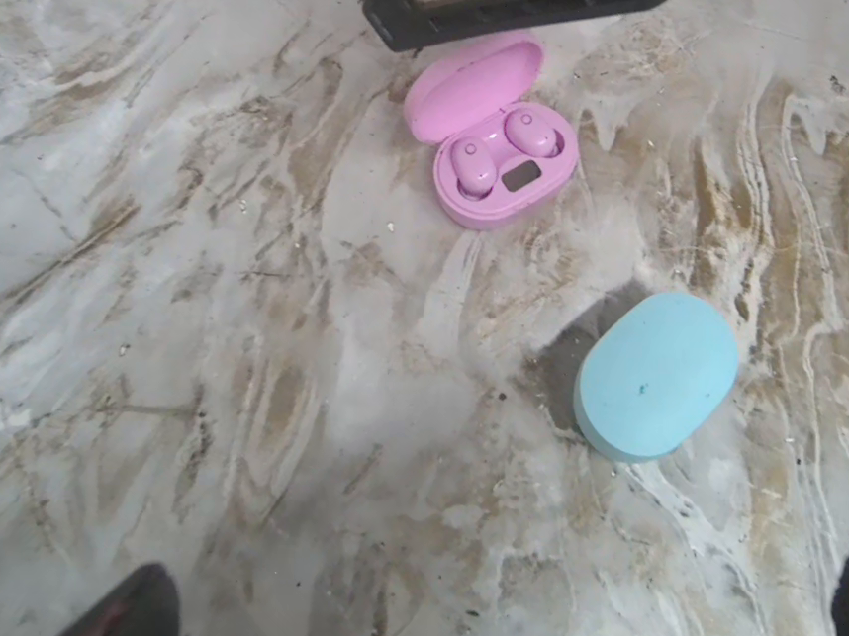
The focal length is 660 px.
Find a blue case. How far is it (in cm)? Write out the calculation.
Location: (657, 376)
Edge pixels: (590, 441), (719, 313)
Span in the image = √((719 - 590)² + (441 - 313)²) = 182 px
Real span ≈ 6.1 cm
Distance from the camera = focal length · real span / span in the image = 660 · 6.1 / 182 = 22.1 cm
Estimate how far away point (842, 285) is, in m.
0.264
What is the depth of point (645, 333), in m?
0.225
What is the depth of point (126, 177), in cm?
26.6
